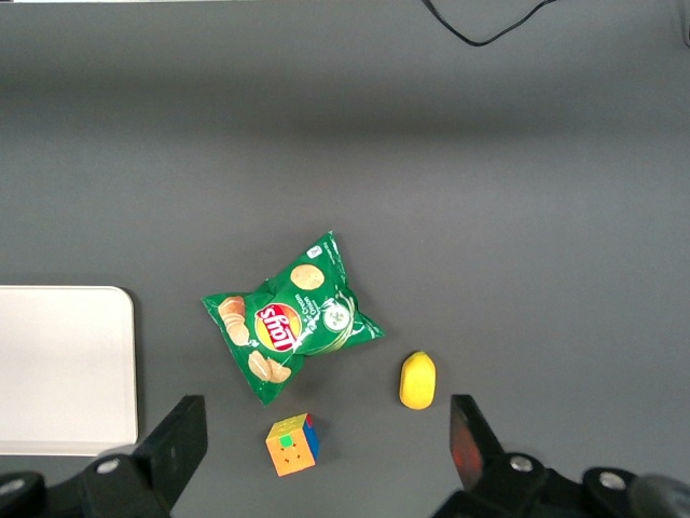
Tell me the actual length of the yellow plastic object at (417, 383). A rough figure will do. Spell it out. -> Eight centimetres
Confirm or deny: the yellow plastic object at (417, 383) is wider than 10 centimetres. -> No
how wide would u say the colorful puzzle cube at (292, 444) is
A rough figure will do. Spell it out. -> Six centimetres
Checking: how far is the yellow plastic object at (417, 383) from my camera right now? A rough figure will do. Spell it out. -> Fifty-seven centimetres
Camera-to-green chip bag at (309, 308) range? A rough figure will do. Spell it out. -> Fifty-six centimetres
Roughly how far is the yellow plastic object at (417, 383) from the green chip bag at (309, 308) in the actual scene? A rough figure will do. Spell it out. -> Eighteen centimetres
